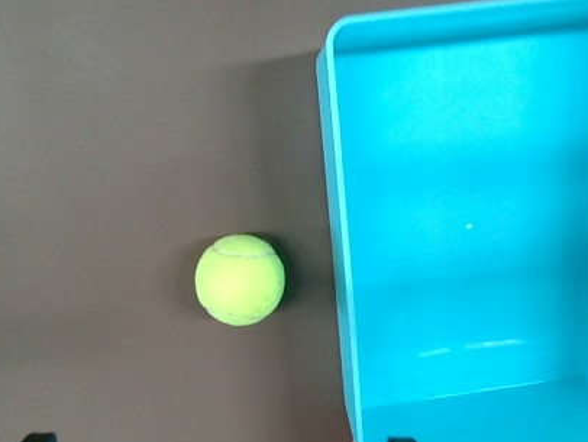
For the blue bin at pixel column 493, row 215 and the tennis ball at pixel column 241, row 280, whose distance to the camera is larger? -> blue bin
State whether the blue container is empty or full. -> Empty, apart from a tiny white speck
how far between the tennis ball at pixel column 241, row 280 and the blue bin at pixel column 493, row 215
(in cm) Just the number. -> 21.3
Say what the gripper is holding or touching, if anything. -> The gripper isn't visibly holding or touching anything.
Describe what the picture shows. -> A yellow-green tennis ball sits on a brownish-grey surface to the left of a bright blue open container, with small dark tips at the bottom edge.
